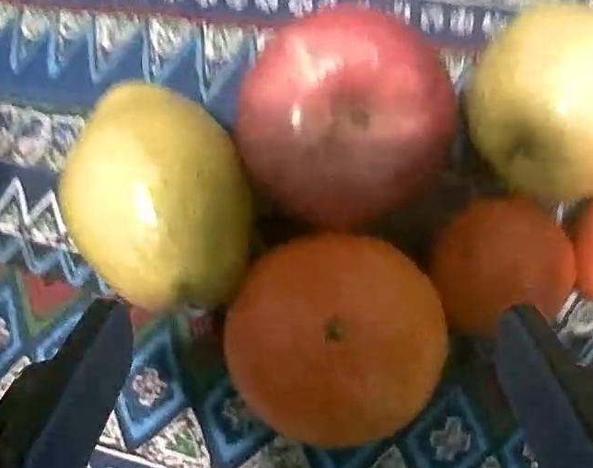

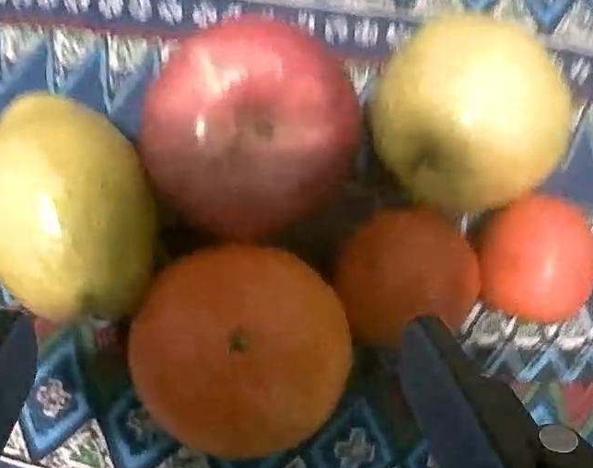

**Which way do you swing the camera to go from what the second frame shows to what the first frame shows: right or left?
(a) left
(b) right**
(a) left

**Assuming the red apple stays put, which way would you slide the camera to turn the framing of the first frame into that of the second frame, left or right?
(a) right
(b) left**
(a) right

